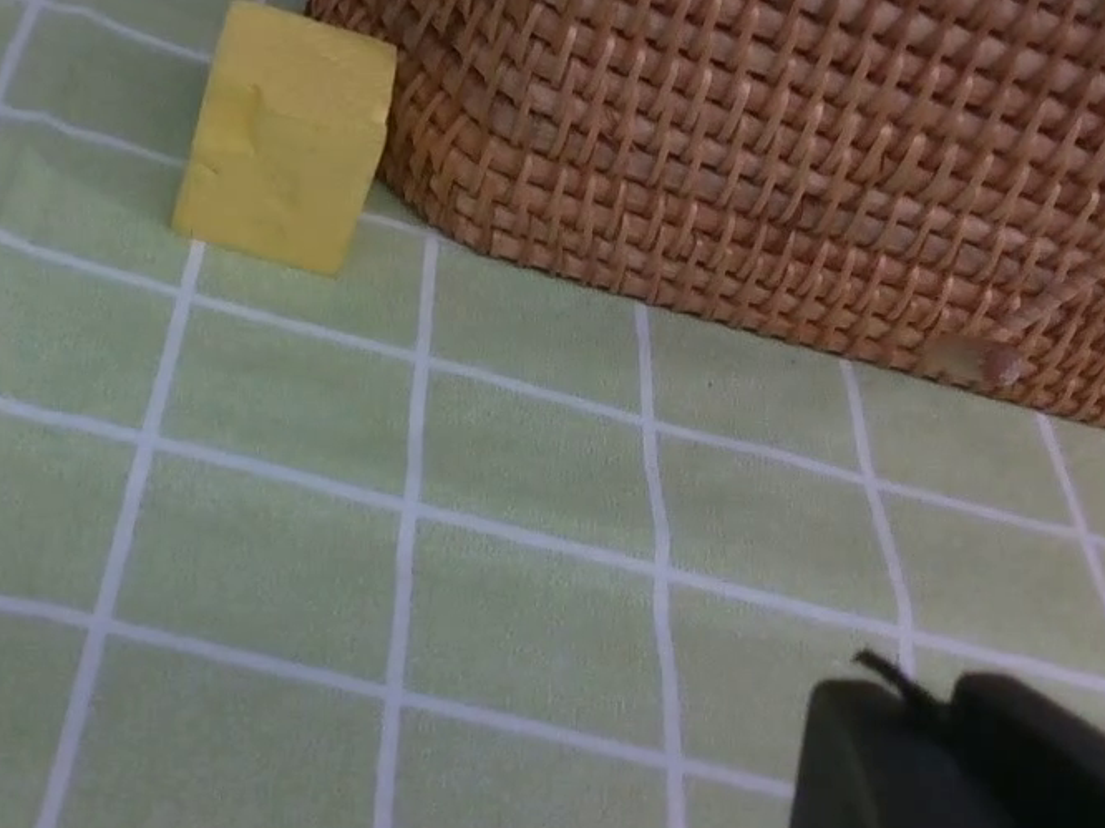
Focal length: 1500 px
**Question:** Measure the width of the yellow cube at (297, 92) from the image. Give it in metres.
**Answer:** approximately 0.033 m

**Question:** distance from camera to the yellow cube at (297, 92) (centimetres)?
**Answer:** approximately 27.1 cm

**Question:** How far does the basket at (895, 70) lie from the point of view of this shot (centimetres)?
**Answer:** approximately 27.0 cm

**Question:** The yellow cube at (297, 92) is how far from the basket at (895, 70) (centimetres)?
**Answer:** approximately 10.7 cm

